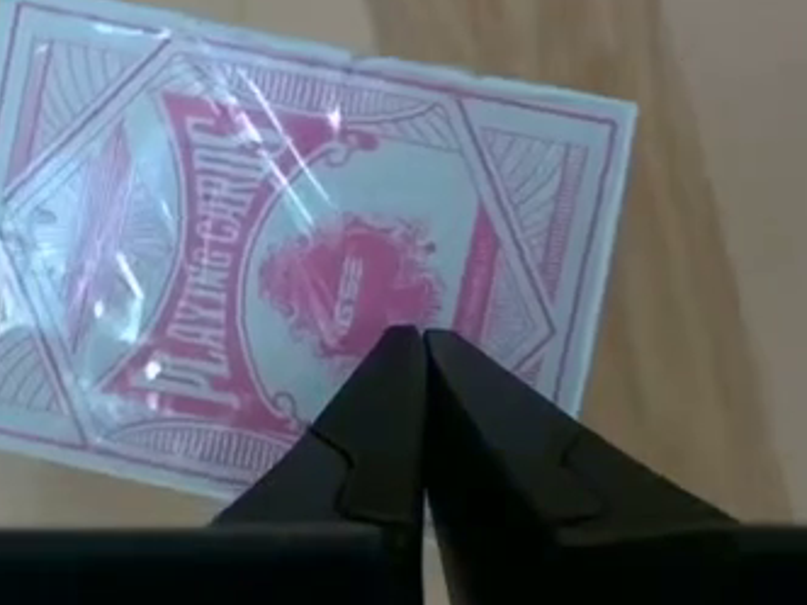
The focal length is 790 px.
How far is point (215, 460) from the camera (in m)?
0.11
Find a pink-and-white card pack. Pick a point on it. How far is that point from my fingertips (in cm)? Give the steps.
Where the fingertips would meet: pixel (428, 371), depth ≈ 11.0 cm
Pink-and-white card pack: pixel (244, 198), depth ≈ 10.4 cm
Ahead = object depth − fingertip depth = 10.4 − 11.0 = -0.6 cm
Right of the fingertips ≈ -2.5 cm
Down from the fingertips ≈ -2.4 cm
Straight-line distance = √(ahead² + right² + down²) = √((-0.6)² + (-2.5)² + (-2.4)²) = 3.5 cm
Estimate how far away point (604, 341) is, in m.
0.12
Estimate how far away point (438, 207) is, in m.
0.10
